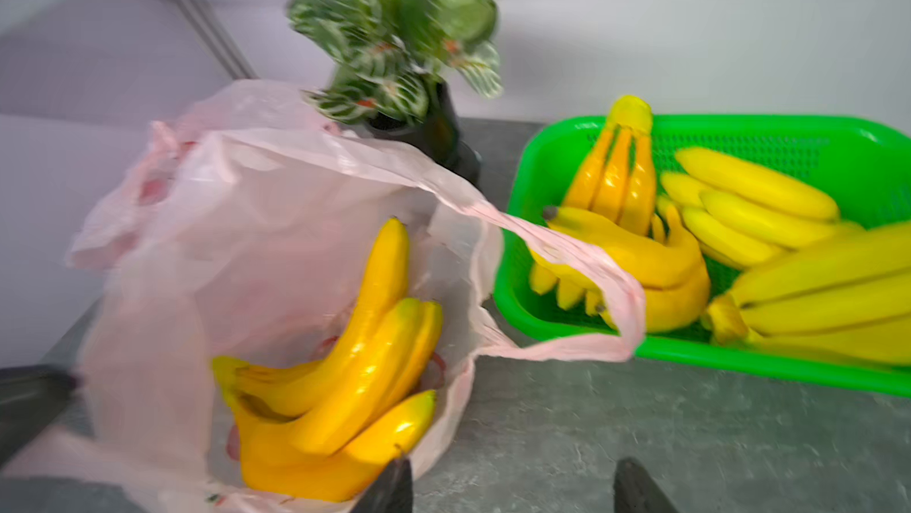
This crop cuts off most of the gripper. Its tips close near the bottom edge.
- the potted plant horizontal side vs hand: left
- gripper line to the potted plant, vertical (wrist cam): 4.1 inches up
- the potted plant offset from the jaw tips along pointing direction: 11.1 inches
